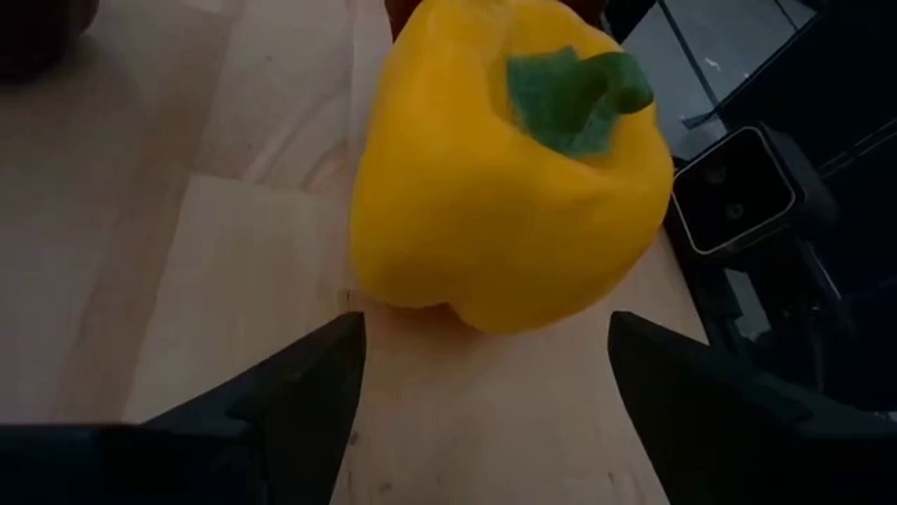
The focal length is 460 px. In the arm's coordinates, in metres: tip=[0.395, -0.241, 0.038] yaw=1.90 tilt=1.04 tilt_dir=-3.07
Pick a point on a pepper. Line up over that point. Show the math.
Pepper: pixel (505, 169)
Where the gripper would land: (443, 382)
Offset right in the picture ≈ -0.015 m, ignoring height (the point only appears right of the landing spot because of the viewpoint)
Offset up in the picture ≈ 0.016 m
Picture right, in the arm's axes = (cos(yaw), sin(yaw)) = (cos(1.90), sin(1.90)) = (-0.323, 0.946)
Picture up, in the arm's axes = (-sin(yaw), cos(yaw)) = (-0.946, -0.323)
Move = offset right × picture right + offset up × picture up = -0.015 × (-0.323, 0.946) + 0.016 × (-0.946, -0.323) = (-0.010, -0.019) m
Goal = tip + move = (0.395, -0.241) + (-0.010, -0.019) = (0.385, -0.260) m
Length of the move = √((-0.010)² + (-0.019)²) = 0.021 m
Lined up before moving (within 0.02 m)? 0.021 ≥ 0.02, so no
